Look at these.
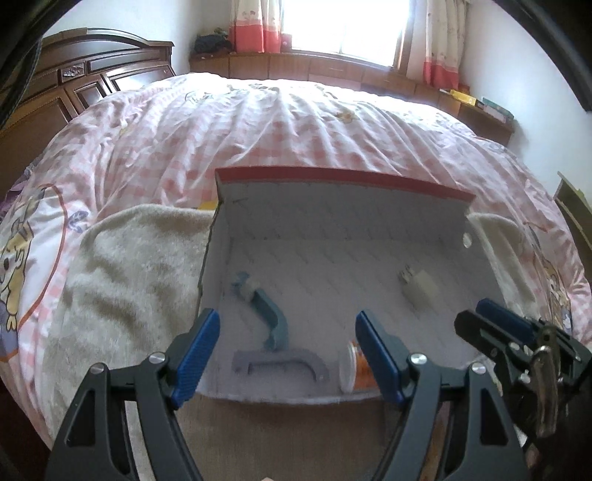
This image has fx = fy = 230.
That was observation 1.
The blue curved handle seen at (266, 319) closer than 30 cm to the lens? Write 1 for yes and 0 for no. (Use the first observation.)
1
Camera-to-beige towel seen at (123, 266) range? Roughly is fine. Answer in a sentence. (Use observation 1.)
The z-distance from the camera to the beige towel seen at (123, 266) is 20 cm.
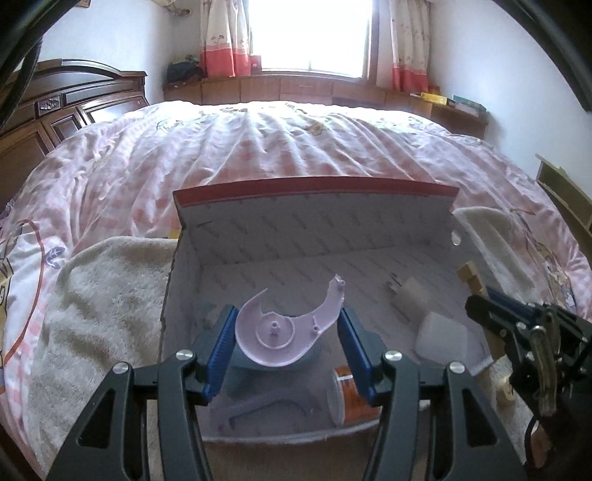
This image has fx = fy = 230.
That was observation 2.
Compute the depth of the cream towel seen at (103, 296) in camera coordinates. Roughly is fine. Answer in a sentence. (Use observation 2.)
From where the picture was taken, the cream towel seen at (103, 296) is about 17 cm away.
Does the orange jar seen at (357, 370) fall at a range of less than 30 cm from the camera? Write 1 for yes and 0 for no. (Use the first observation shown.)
1
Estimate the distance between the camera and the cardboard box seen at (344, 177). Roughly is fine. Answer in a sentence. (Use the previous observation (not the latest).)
The cardboard box seen at (344, 177) sits 18 cm from the camera.
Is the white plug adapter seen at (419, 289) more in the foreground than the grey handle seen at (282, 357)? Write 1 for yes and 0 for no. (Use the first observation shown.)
0
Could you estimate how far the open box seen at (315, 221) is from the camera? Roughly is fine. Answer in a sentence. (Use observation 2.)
The depth of the open box seen at (315, 221) is 20 cm.
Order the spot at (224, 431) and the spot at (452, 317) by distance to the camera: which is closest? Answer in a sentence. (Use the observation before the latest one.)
Looking at the spot at (224, 431) and the spot at (452, 317), the camera sits closer to the spot at (224, 431).
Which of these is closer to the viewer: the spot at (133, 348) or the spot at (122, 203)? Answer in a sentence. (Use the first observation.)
The spot at (133, 348) and the spot at (122, 203) differ in depth, and the closer of them is the spot at (133, 348).
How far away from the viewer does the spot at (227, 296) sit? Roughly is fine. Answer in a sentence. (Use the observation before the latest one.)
The distance between the lens and the spot at (227, 296) is 20 cm.
